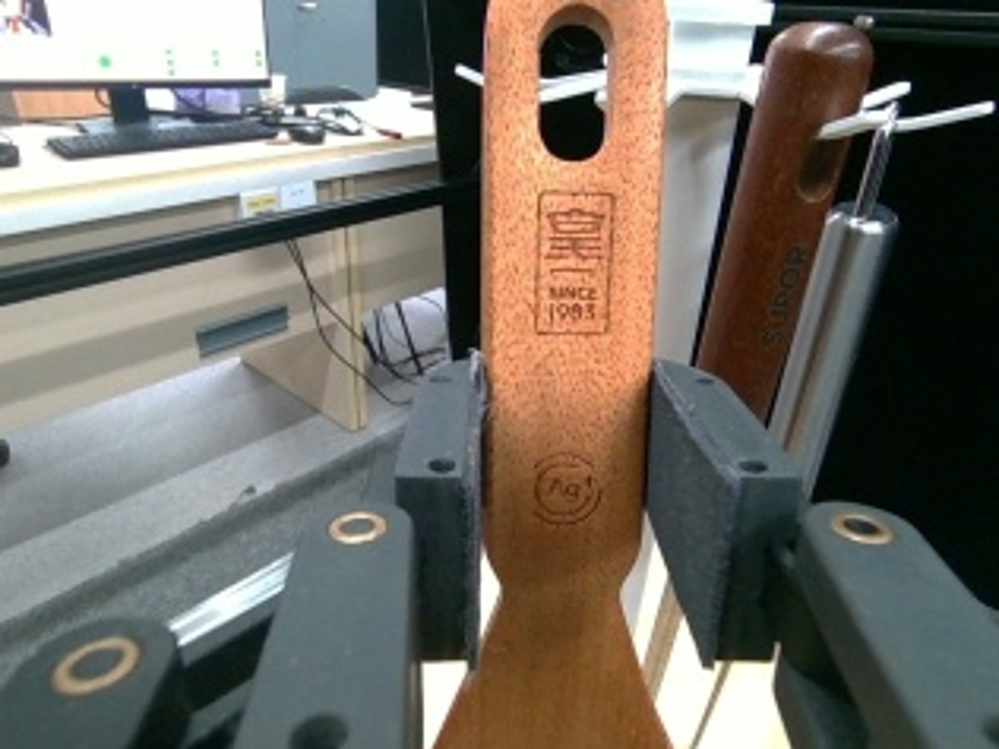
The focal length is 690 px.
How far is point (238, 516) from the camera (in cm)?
148.8
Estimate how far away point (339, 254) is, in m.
1.564
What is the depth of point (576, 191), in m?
0.096
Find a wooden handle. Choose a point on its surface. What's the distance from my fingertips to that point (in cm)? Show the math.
Where the fingertips would meet: pixel (552, 425), depth ≈ 11.4 cm
Wooden handle: pixel (817, 64), depth ≈ 12.3 cm
Forward = object depth - fingertip depth = 12.3 - 11.4 = 0.9 cm
Right of the fingertips ≈ 4.9 cm
Down from the fingertips ≈ -6.4 cm
Total distance = √(forward² + right² + down²) = √(0.9² + 4.9² + (-6.4)²) = 8.1 cm
